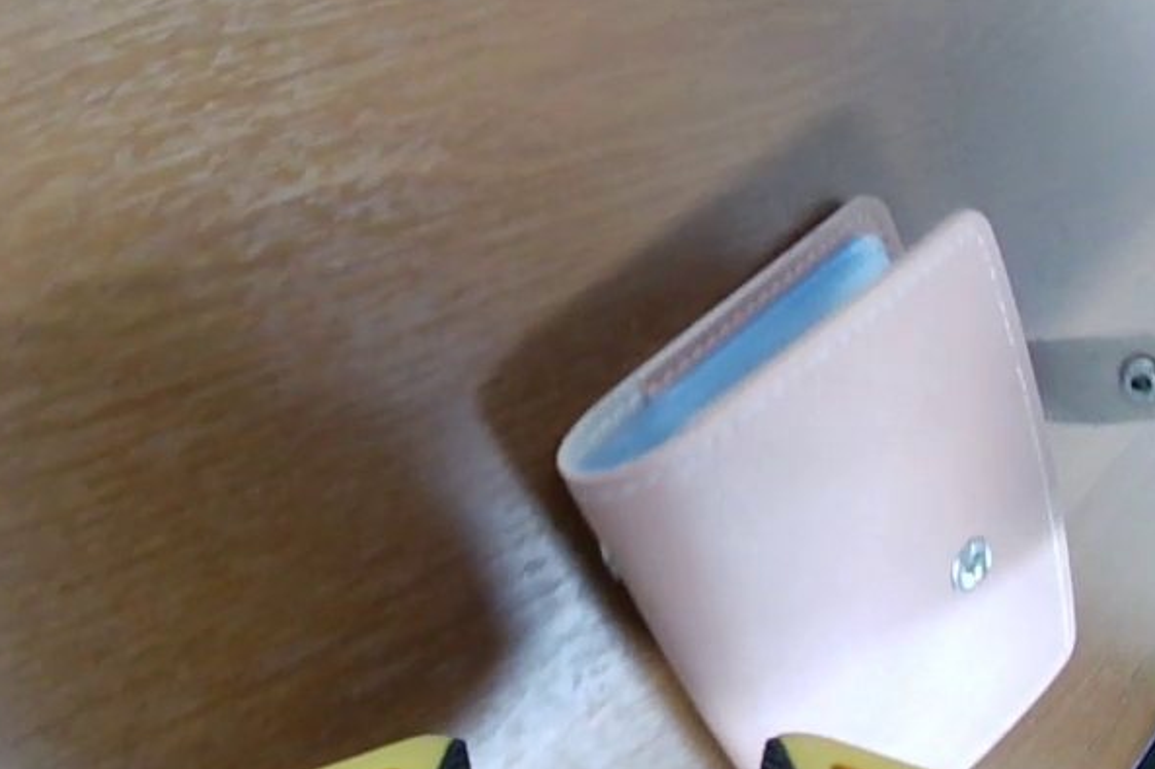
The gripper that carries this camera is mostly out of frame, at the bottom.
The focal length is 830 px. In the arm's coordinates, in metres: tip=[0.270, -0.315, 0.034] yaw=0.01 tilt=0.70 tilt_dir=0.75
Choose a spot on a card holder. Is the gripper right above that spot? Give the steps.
Card holder: at (813, 491)
Going straight down, the gripper lands at: (552, 684)
Error right in the image ~ 0.032 m
Error up in the image ~ 0.028 m
Image right, in the arm's axes = (cos(yaw), sin(yaw)) = (cos(0.01), sin(0.01)) = (1.000, 0.010)
Image up, in the arm's axes = (-sin(yaw), cos(yaw)) = (-0.010, 1.000)
Move = error right * image right + error up * image up = 0.032 * (1.000, 0.010) + 0.028 * (-0.010, 1.000) = (0.032, 0.028) m
Goal = tip + move = (0.270, -0.315) + (0.032, 0.028) = (0.302, -0.287) m
Length of the move = sqrt(0.032**2 + 0.028**2) = 0.043 m
Lined up (within 0.02 m)? 0.043 >= 0.02, so no
